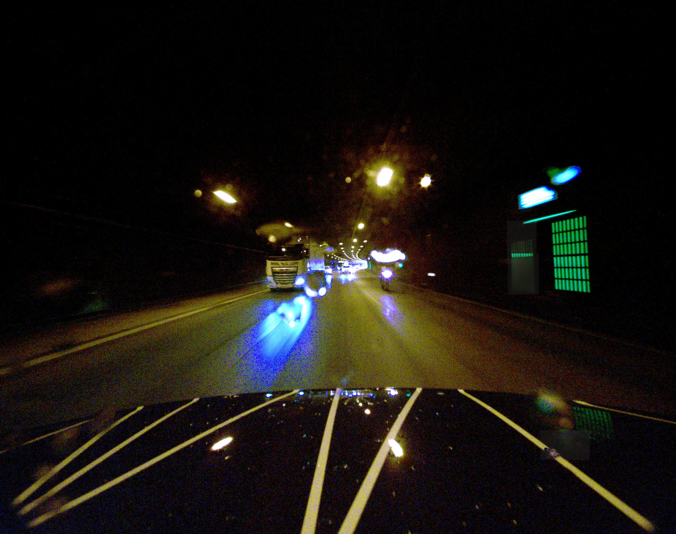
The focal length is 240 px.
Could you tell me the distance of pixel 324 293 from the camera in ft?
48.2

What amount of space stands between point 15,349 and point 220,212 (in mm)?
9165

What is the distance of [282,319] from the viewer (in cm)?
767

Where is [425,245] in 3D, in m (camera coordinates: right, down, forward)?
(6.79, -1.88, 18.77)

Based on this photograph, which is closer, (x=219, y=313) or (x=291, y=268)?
(x=219, y=313)

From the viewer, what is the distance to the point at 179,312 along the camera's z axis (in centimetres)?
961

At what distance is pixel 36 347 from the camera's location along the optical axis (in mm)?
5478

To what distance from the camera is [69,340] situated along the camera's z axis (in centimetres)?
602

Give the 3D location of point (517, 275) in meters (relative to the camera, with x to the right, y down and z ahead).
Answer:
(6.85, 0.25, 9.12)

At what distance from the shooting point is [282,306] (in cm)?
1039

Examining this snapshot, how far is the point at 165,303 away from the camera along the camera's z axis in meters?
11.5

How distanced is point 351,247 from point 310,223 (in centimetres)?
2753

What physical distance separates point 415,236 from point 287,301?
14.0m

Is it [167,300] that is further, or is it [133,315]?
[167,300]

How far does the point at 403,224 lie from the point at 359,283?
6.73 meters

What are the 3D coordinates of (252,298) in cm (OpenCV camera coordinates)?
(-493, 163, 1351)

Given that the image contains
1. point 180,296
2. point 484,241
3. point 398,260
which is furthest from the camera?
point 398,260

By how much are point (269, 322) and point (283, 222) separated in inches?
429

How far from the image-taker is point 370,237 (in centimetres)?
3140

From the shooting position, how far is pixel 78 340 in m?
6.05

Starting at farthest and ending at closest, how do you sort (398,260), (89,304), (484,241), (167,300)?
(398,260)
(167,300)
(484,241)
(89,304)

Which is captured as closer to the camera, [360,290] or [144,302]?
[144,302]

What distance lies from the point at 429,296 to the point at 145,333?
35.7 feet
